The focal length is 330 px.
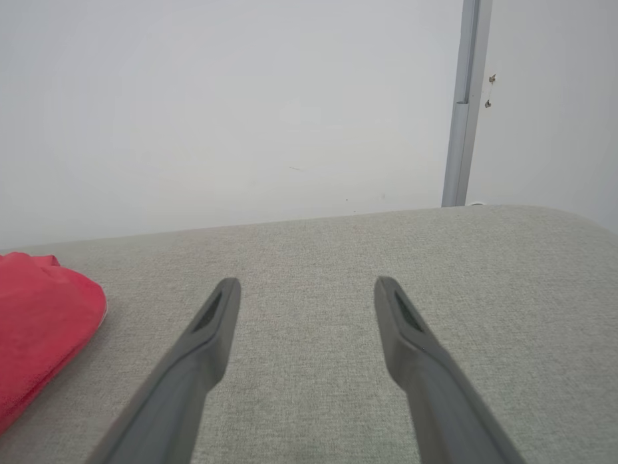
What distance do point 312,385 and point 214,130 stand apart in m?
0.431

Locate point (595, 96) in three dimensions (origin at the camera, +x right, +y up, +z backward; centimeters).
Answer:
(49.5, 23.3, -56.5)

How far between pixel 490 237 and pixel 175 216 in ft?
1.586

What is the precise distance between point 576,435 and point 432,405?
0.530 feet

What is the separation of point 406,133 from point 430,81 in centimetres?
8.0

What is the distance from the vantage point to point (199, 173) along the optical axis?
1.783 feet

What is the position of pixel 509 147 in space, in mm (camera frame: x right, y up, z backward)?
(363, 153, -603)

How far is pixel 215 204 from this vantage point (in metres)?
0.570

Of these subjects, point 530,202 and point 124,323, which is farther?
point 530,202

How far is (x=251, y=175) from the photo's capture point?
54.9 centimetres

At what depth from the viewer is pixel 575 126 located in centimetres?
58.8

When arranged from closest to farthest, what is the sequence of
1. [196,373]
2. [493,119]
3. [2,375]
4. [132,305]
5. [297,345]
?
1. [196,373]
2. [2,375]
3. [297,345]
4. [132,305]
5. [493,119]

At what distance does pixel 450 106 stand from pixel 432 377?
1.734ft

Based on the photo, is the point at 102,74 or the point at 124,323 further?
the point at 102,74

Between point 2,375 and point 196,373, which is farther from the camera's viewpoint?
point 2,375

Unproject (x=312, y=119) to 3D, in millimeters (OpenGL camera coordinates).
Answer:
(5, 175, -513)

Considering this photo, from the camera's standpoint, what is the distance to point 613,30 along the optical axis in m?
0.516

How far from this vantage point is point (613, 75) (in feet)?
1.802

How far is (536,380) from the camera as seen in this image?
0.631 feet

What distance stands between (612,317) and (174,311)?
0.321 meters

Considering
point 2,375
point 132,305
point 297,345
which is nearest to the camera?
point 2,375

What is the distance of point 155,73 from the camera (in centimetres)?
47.2

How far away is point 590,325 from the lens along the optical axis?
0.736ft
